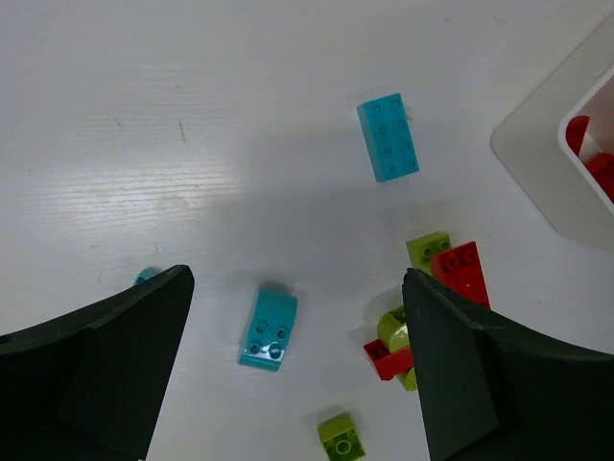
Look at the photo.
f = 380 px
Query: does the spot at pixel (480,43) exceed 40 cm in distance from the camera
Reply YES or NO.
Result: NO
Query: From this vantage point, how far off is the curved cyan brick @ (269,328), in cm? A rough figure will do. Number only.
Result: 28
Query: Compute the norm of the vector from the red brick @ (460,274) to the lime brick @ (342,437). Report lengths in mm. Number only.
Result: 175
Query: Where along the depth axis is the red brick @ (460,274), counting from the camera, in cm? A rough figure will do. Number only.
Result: 28
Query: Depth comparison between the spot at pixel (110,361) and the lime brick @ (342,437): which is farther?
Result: lime brick @ (342,437)
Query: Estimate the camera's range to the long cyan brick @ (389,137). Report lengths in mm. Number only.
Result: 293
